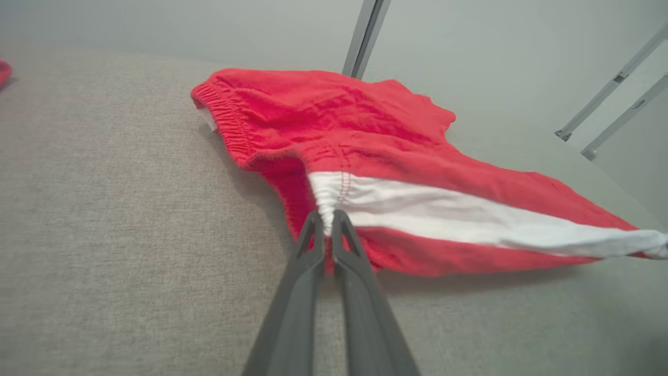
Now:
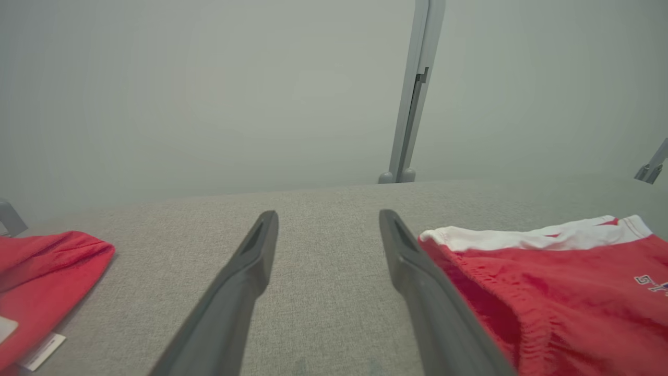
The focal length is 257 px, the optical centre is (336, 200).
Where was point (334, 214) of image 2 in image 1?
hidden
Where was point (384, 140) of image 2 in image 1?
[340, 45]
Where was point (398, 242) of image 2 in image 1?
on the gripper
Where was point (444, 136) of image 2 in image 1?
[399, 57]
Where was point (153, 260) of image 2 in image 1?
[59, 88]
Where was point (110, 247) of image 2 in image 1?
[7, 68]
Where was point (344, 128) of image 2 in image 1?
[299, 20]
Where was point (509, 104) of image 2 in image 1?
[465, 37]
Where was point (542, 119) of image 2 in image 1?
[490, 63]
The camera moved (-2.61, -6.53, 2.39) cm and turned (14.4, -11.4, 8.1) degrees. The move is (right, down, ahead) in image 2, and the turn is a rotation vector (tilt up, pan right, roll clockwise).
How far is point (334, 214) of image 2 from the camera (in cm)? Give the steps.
In image 1: hidden, so can't triangulate
Depth by eye ≈ 31.9 cm
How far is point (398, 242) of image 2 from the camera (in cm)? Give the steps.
In image 1: it moves with the camera, so can't triangulate
Depth by eye ≈ 8.7 cm
